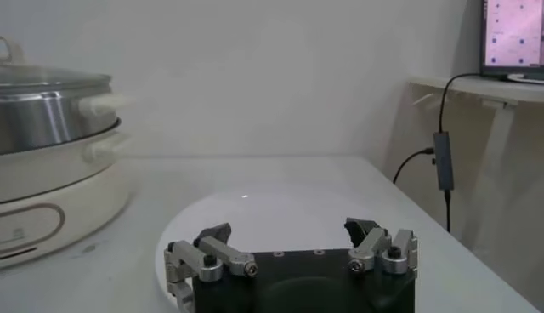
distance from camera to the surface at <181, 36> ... 65.9 cm
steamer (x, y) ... <42, 110>
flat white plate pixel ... <272, 213>
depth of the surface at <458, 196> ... 74.3 cm
